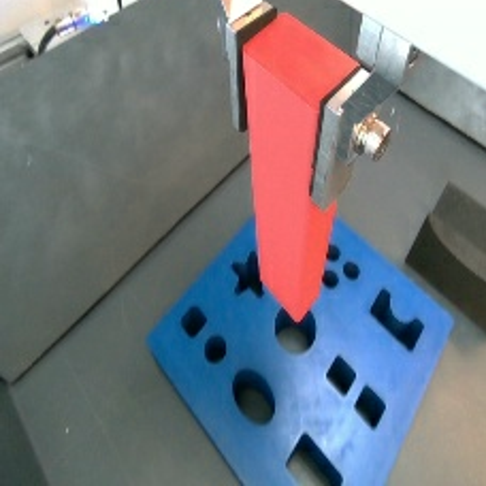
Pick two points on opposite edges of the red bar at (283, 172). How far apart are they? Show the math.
Real size: about 14.3 cm
Endpoints: (266, 286), (305, 26)
Apparent size = sqrt((305 - 266)^2 + (286 - 26)^2) = 263 px
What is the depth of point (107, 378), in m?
0.366
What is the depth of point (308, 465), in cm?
32.6
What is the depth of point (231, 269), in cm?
37.4
